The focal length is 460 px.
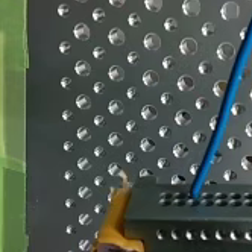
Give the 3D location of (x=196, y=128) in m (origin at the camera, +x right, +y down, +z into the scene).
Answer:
(0.039, 0.001, 0.252)

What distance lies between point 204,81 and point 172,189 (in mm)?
129

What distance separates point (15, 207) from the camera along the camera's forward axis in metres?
0.320

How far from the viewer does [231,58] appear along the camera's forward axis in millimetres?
232

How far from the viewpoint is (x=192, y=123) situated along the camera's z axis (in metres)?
0.252

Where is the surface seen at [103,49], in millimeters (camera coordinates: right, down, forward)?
(-12, -42, 257)

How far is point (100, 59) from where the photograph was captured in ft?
0.853

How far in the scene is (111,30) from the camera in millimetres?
252

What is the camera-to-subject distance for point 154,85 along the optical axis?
25.3 cm

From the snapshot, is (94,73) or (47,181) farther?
(47,181)

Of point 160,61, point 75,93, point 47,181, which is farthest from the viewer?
point 47,181

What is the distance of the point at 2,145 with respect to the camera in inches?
12.02

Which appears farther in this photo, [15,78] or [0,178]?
[0,178]

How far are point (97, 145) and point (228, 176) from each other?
80 millimetres

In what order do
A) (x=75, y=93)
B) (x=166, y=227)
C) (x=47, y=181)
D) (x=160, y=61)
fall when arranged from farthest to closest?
1. (x=47, y=181)
2. (x=75, y=93)
3. (x=160, y=61)
4. (x=166, y=227)

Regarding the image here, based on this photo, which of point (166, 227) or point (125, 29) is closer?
point (166, 227)

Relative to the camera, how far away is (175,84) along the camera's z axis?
249mm

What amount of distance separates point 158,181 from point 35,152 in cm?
8.1

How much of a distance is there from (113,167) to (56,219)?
5.9cm

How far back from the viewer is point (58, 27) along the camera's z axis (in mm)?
263

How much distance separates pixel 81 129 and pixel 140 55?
0.203 ft

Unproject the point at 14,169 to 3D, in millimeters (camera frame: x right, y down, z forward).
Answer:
(-71, 28, 309)
